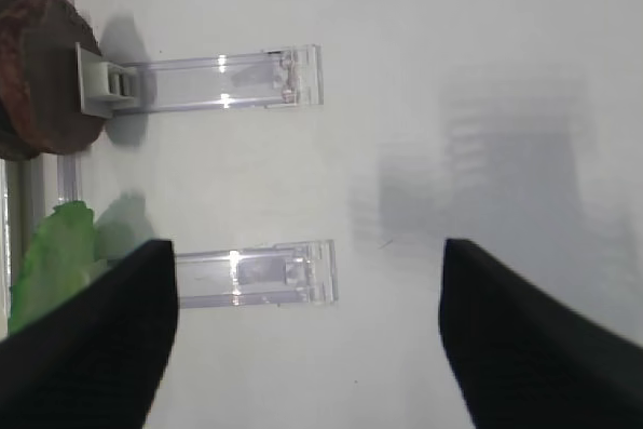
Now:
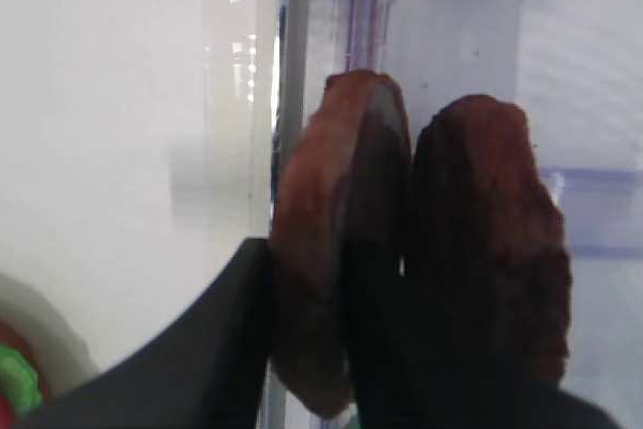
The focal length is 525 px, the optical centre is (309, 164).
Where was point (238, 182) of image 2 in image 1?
hidden
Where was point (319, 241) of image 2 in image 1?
out of view
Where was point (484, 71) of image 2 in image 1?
[124, 14]
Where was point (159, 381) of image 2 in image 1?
on the gripper
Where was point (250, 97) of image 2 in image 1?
hidden
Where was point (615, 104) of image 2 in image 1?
[195, 22]
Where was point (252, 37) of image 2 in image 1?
hidden
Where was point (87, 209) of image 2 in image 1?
out of view
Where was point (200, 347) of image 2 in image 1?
on the gripper
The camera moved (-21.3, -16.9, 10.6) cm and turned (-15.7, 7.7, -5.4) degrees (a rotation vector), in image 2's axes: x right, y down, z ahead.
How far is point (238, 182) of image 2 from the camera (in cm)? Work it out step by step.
Match in image 1: hidden, so can't triangulate
Depth: about 19.1 cm
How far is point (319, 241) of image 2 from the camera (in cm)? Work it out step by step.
Match in image 1: out of view, so can't triangulate
Depth: about 10.5 cm
